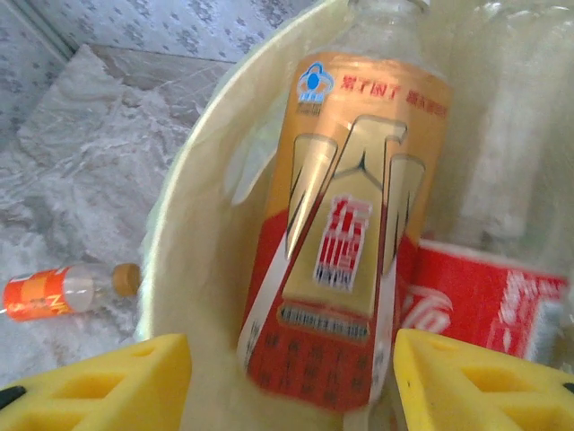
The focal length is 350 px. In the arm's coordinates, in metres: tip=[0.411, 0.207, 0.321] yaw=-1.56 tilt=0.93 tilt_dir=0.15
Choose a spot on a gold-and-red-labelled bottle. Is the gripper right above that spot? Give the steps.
Gold-and-red-labelled bottle: at (345, 233)
Going straight down, the gripper lands at: (316, 362)
Error right in the image ≈ 0.016 m
Error up in the image ≈ 0.041 m
Image right, in the arm's axes = (cos(yaw), sin(yaw)) = (cos(-1.56), sin(-1.56)) = (0.011, -1.000)
Image up, in the arm's axes = (-sin(yaw), cos(yaw)) = (1.000, 0.011)
Move = error right · image right + error up · image up = 0.016 · (0.011, -1.000) + 0.041 · (1.000, 0.011) = (0.041, -0.016) m
Target = tip + move = (0.411, 0.207) + (0.041, -0.016) = (0.452, 0.191) m
Length of the move = √(0.041² + (-0.016)²) = 0.044 m
Lined up (within 0.02 m)? 0.044 ≥ 0.02, so no
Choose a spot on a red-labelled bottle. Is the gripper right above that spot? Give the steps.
Red-labelled bottle: at (475, 306)
Going straight down, the gripper lands at: (316, 362)
Error right in the image ≈ 0.060 m
Error up in the image ≈ 0.016 m
Image right, in the arm's axes = (cos(yaw), sin(yaw)) = (cos(-1.56), sin(-1.56)) = (0.011, -1.000)
Image up, in the arm's axes = (-sin(yaw), cos(yaw)) = (1.000, 0.011)
Move = error right · image right + error up · image up = 0.060 · (0.011, -1.000) + 0.016 · (1.000, 0.011) = (0.017, -0.060) m
Target = tip + move = (0.411, 0.207) + (0.017, -0.060) = (0.428, 0.147) m
Length of the move = √(0.017² + (-0.060)²) = 0.062 m
Lined up (within 0.02 m)? 0.062 ≥ 0.02, so no
